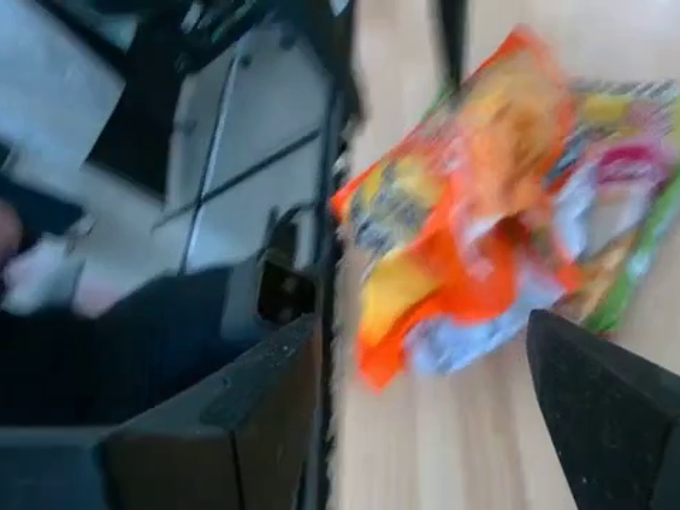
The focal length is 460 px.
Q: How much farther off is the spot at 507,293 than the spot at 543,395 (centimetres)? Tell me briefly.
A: by 3.4 cm
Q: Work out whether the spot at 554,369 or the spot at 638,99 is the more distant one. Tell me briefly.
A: The spot at 638,99 is farther.
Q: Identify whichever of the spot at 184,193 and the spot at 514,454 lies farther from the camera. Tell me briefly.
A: Looks like the spot at 184,193.
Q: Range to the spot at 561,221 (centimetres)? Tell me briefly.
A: About 14.8 cm from the camera.
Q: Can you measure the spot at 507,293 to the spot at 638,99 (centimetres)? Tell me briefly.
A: Just about 9.7 cm.
